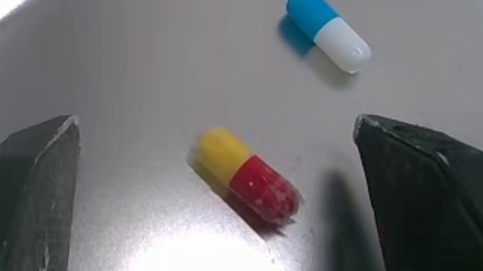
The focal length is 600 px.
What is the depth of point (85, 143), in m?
0.109
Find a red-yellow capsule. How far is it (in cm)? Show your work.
Pixel: (223, 156)
Edges: (200, 136), (292, 216)
Span in pixels = sqrt((292 - 200)^2 + (216 - 136)^2) = 122 px
Actual span: about 2.0 cm
Distance from the camera = focal length * actual span / span in pixels = 600 * 2.0 / 122 = 9.8 cm
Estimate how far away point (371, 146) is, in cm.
10.2
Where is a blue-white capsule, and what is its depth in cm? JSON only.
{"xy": [317, 20], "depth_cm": 11.7}
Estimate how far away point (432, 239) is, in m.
0.079
